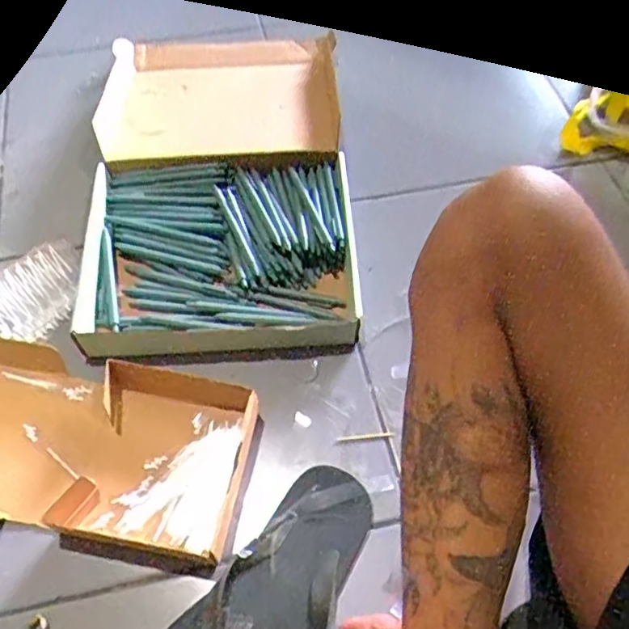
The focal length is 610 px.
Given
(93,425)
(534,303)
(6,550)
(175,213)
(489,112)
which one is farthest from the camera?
(175,213)

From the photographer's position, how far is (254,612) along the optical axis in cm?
52.0

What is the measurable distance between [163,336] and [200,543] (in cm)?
21.8

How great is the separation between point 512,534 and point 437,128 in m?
0.377

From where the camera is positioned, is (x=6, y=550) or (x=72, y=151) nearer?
(x=6, y=550)

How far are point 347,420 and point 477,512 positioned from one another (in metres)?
0.242

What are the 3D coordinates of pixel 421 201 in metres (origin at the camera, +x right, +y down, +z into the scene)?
(0.133, -0.140, 0.755)

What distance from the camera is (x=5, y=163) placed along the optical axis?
2.615ft

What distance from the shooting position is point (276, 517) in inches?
22.08

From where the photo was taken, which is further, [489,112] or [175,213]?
[175,213]

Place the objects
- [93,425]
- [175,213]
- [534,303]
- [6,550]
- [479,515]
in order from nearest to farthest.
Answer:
1. [479,515]
2. [534,303]
3. [6,550]
4. [93,425]
5. [175,213]

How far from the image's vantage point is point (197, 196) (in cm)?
73.1

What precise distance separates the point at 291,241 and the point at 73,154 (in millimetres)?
314

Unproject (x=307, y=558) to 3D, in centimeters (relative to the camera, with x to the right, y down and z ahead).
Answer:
(-0.6, 22.1, 55.2)

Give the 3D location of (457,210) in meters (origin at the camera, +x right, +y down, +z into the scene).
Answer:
(0.102, -0.074, 0.432)

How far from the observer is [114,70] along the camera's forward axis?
0.850m

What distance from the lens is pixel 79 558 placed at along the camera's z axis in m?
0.553

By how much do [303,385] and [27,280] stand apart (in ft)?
1.139

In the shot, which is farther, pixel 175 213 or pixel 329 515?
pixel 175 213

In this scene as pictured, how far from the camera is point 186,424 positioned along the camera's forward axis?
0.613 m

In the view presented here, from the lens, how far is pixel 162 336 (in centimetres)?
65.2

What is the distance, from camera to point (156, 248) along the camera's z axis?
70.7 centimetres

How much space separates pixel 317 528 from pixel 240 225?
0.348m
